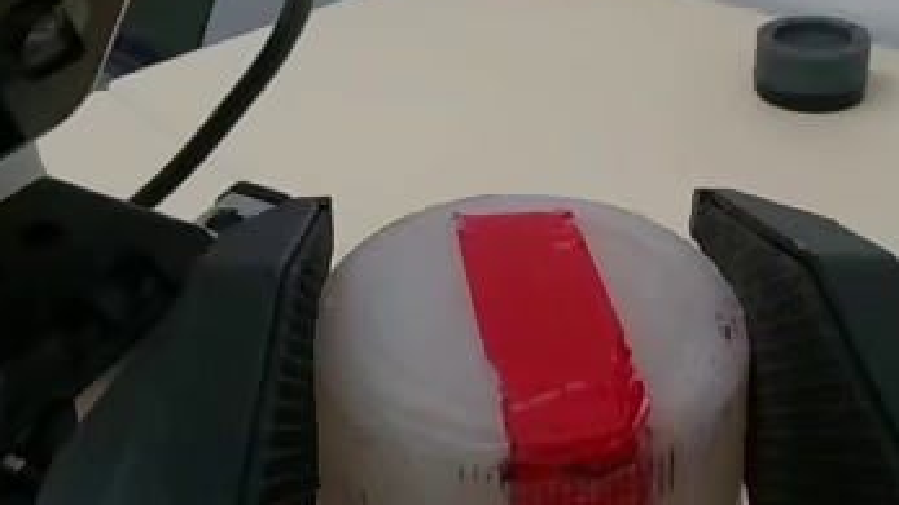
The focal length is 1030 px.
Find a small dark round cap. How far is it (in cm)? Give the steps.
Position in the image: (814, 55)
Edge pixels: (755, 63), (866, 63)
Size in pixels = 866 − 755 = 111 px
Actual size ≈ 6.1 cm
Distance from the camera = focal length × actual size ÷ size in pixels = 1030 × 6.1 ÷ 111 = 56.6 cm
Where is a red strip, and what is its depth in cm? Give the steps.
Position in the image: (555, 340)
Edge pixels: (502, 402), (641, 381)
Size in pixels = √((641 − 502)² + (402 − 381)²) = 141 px
Actual size ≈ 1.1 cm
Distance from the camera = focal length × actual size ÷ size in pixels = 1030 × 1.1 ÷ 141 = 8.0 cm
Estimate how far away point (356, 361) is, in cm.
8.1
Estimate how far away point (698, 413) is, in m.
0.076
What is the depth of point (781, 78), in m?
0.591
